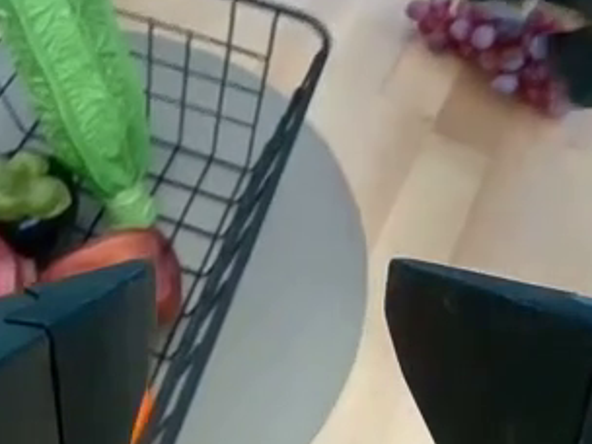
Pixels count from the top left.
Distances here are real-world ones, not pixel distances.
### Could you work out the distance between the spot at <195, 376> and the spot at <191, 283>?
14.5 cm

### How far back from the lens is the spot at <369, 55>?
52.6 cm

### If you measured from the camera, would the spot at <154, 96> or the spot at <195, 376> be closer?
The spot at <195, 376>

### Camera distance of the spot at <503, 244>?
44.0 cm

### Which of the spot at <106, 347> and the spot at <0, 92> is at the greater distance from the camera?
The spot at <0, 92>

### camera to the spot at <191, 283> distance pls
37.9 cm

